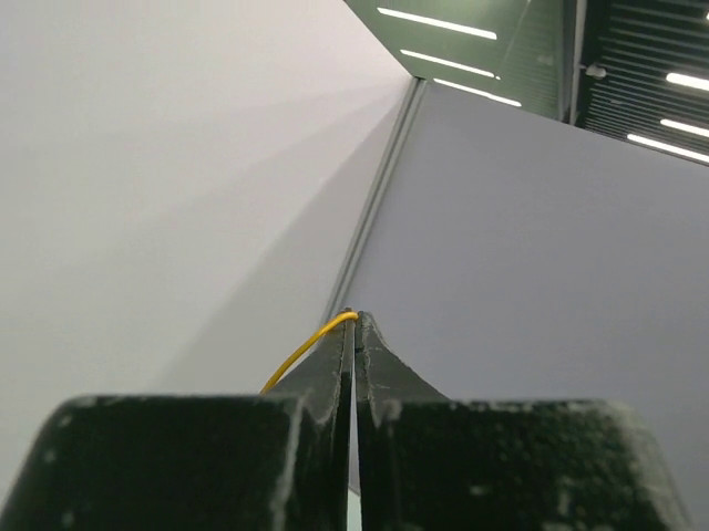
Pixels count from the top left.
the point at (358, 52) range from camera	758 millimetres.
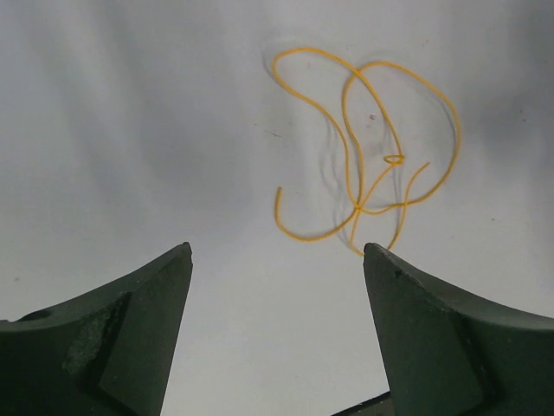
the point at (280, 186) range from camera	236 millimetres.
